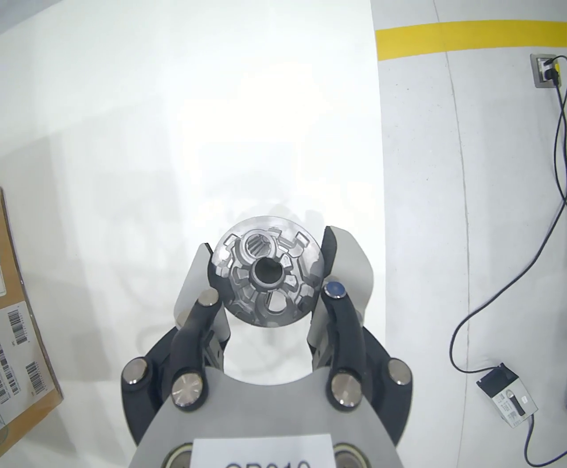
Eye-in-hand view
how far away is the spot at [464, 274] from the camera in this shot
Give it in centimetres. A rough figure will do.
Estimated at 71 cm.

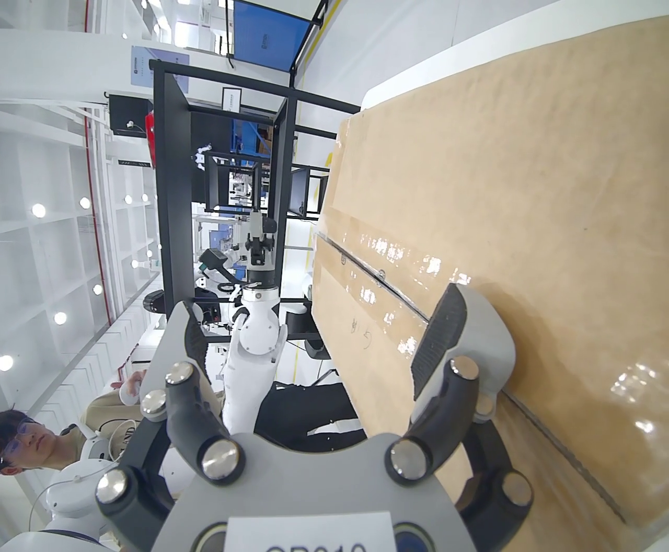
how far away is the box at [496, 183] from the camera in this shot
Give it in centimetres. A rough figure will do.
Estimated at 11 cm.

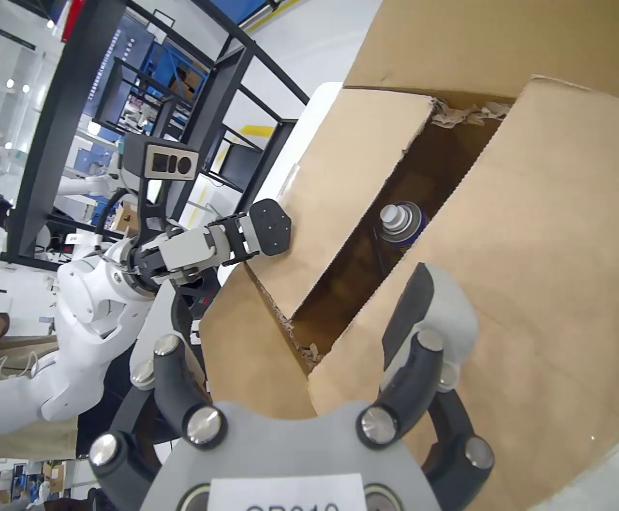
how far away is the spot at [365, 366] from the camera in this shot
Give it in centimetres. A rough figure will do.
Estimated at 16 cm.

